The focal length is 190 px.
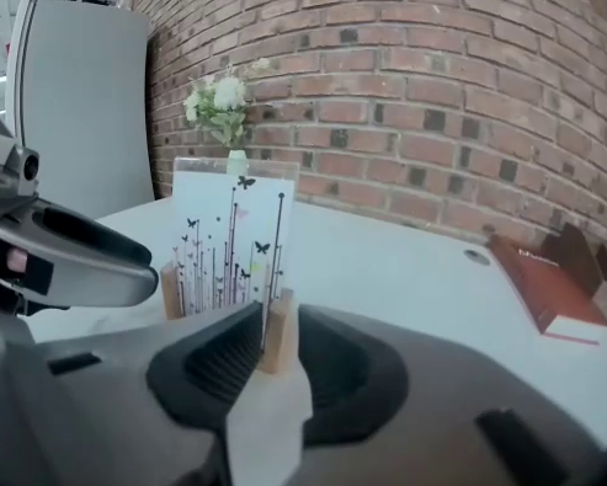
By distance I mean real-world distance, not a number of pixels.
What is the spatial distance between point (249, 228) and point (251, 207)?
1.4 centimetres

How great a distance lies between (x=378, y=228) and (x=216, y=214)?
33.5 centimetres

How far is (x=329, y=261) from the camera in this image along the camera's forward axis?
0.266 meters

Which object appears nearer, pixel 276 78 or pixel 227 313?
pixel 227 313

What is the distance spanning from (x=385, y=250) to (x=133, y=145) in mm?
928

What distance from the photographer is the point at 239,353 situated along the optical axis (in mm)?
92

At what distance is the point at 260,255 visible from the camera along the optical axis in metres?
0.112

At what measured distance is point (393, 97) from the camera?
11.27 inches

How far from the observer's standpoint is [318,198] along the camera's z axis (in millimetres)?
450

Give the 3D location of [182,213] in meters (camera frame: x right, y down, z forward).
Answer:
(-0.086, -0.019, 0.115)

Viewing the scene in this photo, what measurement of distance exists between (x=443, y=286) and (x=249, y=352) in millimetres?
258

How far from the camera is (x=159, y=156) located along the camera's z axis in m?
0.647

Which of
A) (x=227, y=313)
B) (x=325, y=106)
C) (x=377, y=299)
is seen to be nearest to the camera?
(x=227, y=313)

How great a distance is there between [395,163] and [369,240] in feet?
0.575

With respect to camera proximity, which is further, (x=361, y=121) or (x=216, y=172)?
(x=361, y=121)

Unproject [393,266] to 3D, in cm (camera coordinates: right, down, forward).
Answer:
(13.3, 3.6, 26.6)

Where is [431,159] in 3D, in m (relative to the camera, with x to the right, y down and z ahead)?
(0.261, -0.158, 0.314)

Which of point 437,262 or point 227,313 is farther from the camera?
point 437,262

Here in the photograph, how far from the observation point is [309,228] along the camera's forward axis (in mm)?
350

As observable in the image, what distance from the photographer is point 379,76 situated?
274 mm

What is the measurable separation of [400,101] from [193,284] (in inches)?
17.45

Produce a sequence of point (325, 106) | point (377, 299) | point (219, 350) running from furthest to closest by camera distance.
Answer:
point (325, 106) → point (377, 299) → point (219, 350)

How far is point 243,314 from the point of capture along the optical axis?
0.099 meters
